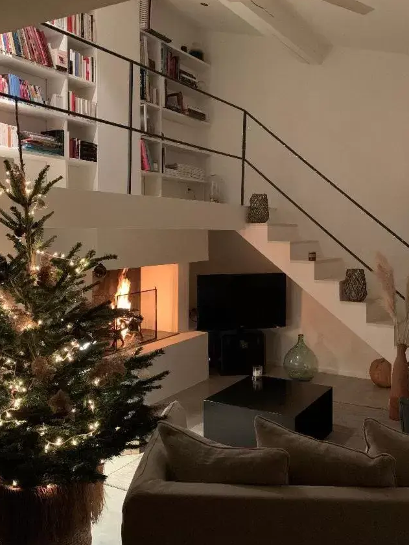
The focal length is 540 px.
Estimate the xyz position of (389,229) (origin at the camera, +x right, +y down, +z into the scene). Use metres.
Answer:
(1.97, -0.46, 5.71)

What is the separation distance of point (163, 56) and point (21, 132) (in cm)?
220

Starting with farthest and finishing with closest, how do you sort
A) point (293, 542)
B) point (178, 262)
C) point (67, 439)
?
point (178, 262) > point (67, 439) > point (293, 542)

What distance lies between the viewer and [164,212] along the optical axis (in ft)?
13.6

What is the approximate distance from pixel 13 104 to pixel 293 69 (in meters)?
3.25

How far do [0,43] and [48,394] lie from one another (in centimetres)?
306

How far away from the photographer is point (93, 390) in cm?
257

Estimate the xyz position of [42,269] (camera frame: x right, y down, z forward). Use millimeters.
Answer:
(-757, -16, 2564)

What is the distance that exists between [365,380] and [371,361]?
23 centimetres

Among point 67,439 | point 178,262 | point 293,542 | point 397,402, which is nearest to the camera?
point 293,542

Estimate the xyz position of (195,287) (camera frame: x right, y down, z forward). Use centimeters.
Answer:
(-11, 18, 675)

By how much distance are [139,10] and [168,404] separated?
14.5ft

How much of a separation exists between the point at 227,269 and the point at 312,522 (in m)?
5.01

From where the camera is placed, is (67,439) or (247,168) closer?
(67,439)

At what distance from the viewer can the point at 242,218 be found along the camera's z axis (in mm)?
5243

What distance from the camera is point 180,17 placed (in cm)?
637

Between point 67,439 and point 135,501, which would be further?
point 67,439

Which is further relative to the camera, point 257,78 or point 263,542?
point 257,78

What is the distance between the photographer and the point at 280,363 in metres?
6.47

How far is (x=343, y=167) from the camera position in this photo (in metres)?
5.94

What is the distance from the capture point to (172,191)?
254 inches

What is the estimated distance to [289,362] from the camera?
5813mm

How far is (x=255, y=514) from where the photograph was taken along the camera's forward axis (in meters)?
1.87
